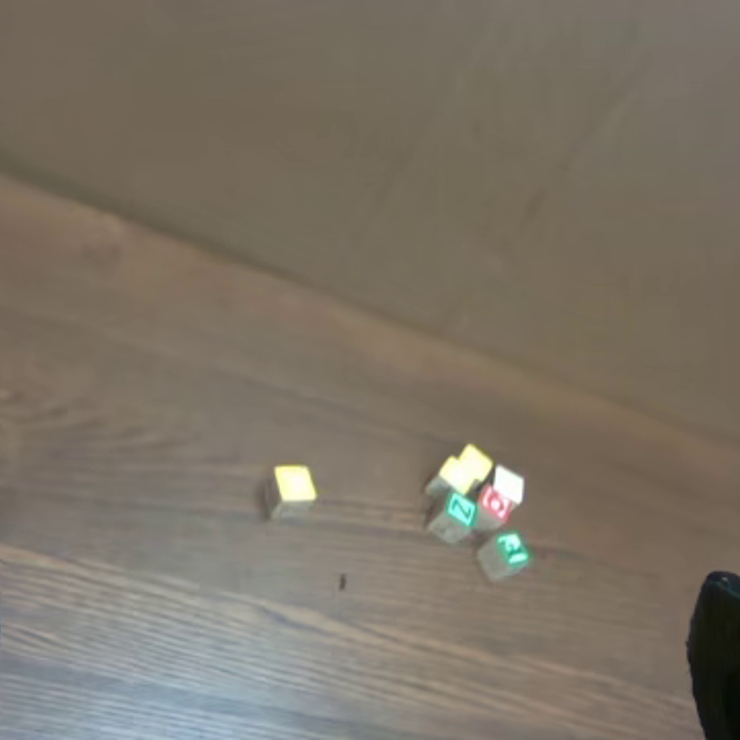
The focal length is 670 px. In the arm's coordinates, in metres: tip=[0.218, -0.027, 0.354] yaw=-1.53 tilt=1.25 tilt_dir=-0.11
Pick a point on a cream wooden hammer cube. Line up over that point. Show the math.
Cream wooden hammer cube: pixel (292, 494)
Where the gripper would land: below the image
Error right in the image ≈ 0.120 m
Error up in the image ≈ 0.248 m
Image right, in the arm's axes = (cos(yaw), sin(yaw)) = (cos(-1.53), sin(-1.53)) = (0.041, -0.999)
Image up, in the arm's axes = (-sin(yaw), cos(yaw)) = (0.999, 0.041)
Move = error right · image right + error up · image up = 0.120 · (0.041, -0.999) + 0.248 · (0.999, 0.041) = (0.253, -0.110) m
New position = tip + move = (0.218, -0.027) + (0.253, -0.110) = (0.471, -0.137) m
Distance to move = √(0.253² + (-0.110)²) = 0.276 m
Already lined up (within 0.02 m)? 0.276 ≥ 0.02, so no
